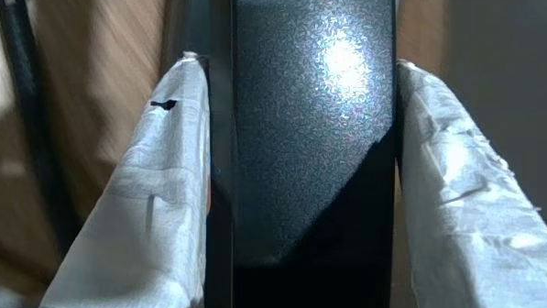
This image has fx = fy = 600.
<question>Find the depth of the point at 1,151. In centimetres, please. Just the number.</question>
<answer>33.5</answer>
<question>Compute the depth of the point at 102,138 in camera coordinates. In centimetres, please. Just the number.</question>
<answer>35.4</answer>
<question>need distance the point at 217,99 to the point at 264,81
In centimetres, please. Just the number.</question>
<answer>0.9</answer>
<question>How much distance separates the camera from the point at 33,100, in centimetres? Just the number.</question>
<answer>32.4</answer>
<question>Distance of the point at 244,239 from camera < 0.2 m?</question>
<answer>yes</answer>
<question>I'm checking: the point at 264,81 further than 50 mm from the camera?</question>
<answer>yes</answer>
